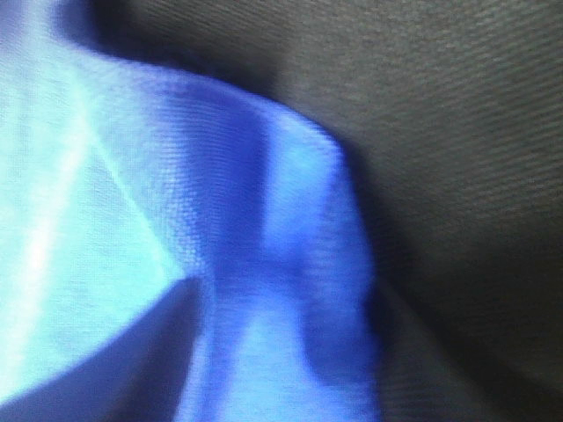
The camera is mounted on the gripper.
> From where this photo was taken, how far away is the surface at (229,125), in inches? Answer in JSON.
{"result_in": 4.7}
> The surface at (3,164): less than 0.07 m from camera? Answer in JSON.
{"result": false}
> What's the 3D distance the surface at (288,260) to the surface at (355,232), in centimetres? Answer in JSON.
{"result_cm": 2.0}
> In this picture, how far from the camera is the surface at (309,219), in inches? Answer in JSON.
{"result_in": 4.7}
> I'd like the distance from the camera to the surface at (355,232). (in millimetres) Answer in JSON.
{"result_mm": 119}
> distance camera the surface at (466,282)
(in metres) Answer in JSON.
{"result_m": 0.111}
